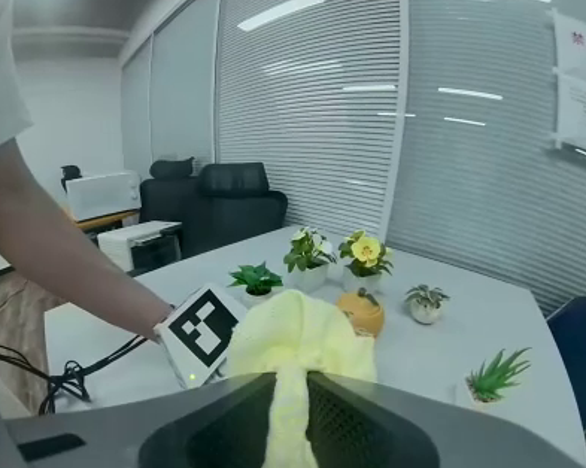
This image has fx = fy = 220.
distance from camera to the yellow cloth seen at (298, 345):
4.2 inches.
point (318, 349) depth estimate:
4.2 inches.
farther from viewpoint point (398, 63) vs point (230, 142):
Point (230, 142).
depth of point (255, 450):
2.8 inches.
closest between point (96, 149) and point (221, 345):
Point (221, 345).
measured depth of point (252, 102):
44.6 inches.
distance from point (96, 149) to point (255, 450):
141.8 inches.
